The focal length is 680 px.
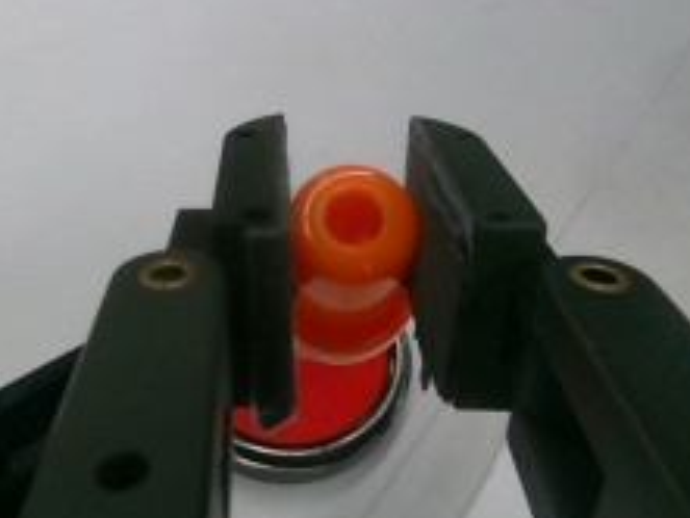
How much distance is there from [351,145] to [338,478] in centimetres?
12.7

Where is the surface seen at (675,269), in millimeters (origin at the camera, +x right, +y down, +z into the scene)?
(114, 4, 241)

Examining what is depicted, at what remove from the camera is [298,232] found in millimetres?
99

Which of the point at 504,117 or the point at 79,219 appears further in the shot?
the point at 504,117

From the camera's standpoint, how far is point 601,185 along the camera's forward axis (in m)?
0.26

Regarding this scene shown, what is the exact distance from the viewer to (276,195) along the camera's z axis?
83 millimetres

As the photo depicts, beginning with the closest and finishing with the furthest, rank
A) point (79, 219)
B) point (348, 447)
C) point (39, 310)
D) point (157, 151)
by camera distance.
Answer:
point (348, 447) < point (39, 310) < point (79, 219) < point (157, 151)

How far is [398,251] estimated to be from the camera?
0.325 ft

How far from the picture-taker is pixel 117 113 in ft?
0.84

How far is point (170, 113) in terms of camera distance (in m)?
0.26

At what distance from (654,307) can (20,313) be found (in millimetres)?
185

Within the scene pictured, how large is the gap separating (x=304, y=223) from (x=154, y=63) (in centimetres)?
20.4

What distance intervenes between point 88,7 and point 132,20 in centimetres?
2.1

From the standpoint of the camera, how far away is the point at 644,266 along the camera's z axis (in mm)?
241

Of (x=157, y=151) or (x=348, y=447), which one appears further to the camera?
(x=157, y=151)

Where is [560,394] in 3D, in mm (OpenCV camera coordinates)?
(23, 15, 75)

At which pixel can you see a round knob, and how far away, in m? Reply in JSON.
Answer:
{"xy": [354, 229], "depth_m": 0.102}

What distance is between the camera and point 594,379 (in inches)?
2.50
